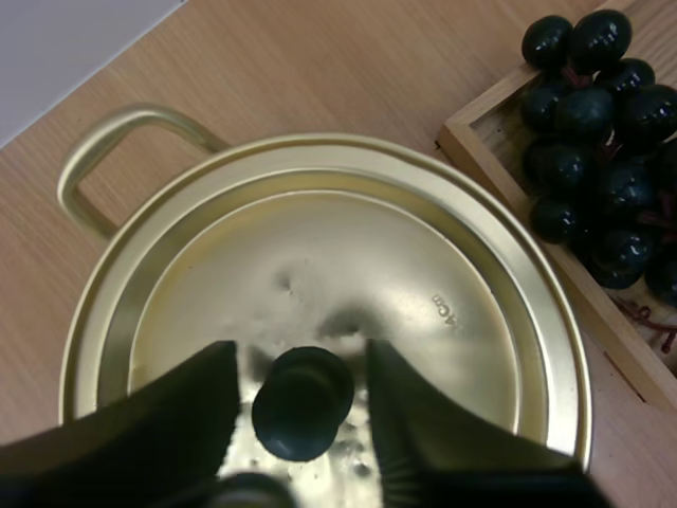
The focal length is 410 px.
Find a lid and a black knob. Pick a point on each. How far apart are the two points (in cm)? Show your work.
Lid: at (325, 240), depth ≈ 14.2 cm
Black knob: at (304, 399), depth ≈ 11.0 cm
Difference in the image plane ≈ 4.4 cm
Depth difference = 14.2 − 11.0 = 3.2 cm
Straight-line distance = √(difference in the image plane² + depth difference²) = √(4.4² + 3.2²) = 5.4 cm
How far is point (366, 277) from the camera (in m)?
0.140
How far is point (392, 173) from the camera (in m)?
0.137
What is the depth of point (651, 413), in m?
0.193
